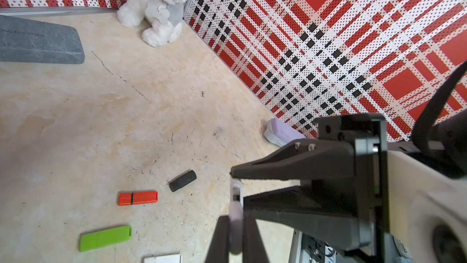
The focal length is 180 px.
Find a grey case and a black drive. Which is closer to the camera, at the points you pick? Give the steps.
Grey case: at (25, 39), depth ≈ 29.1 cm
Black drive: at (182, 180), depth ≈ 34.8 cm
Compare the depths: 29.1 < 34.8
Answer: grey case
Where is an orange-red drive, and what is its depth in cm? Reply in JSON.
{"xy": [137, 198], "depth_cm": 29.2}
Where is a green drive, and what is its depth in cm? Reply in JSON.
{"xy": [105, 238], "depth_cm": 24.8}
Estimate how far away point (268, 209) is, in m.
0.126
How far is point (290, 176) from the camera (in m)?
0.125
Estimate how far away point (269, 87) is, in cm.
72.9
